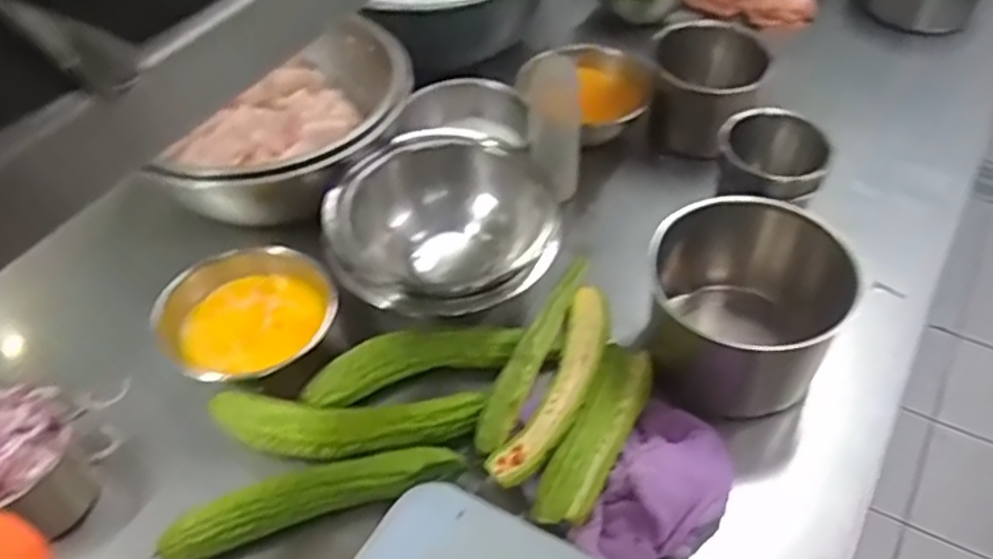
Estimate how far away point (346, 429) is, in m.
0.686
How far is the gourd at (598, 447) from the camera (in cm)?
70.5
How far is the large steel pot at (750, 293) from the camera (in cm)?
76.5
